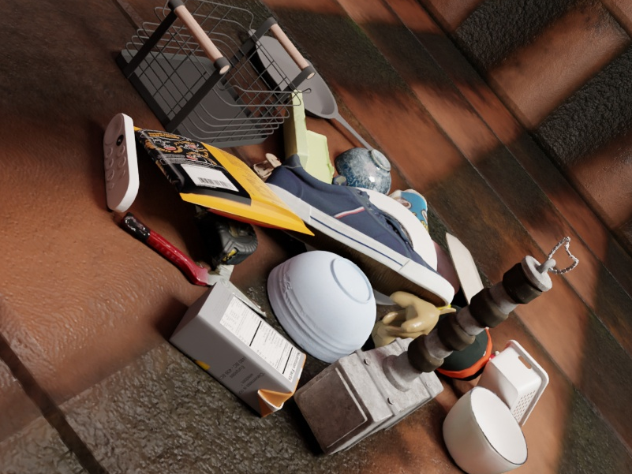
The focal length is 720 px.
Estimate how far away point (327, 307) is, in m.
0.854
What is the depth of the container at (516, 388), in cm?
103.5
